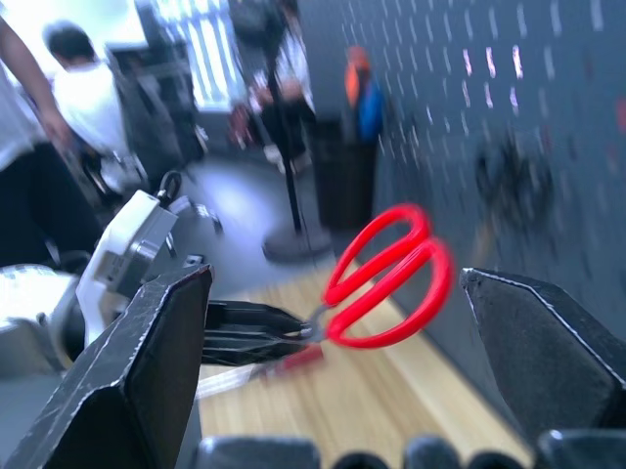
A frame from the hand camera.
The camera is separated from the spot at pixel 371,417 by 14.8 inches.
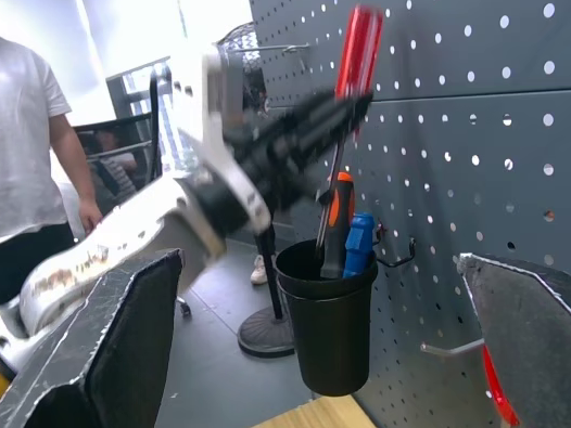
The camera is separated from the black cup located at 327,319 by 13.1 inches.
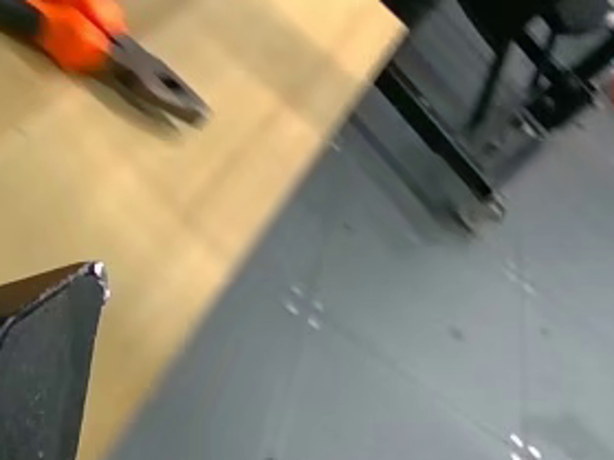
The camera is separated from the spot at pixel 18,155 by 12.6 inches.
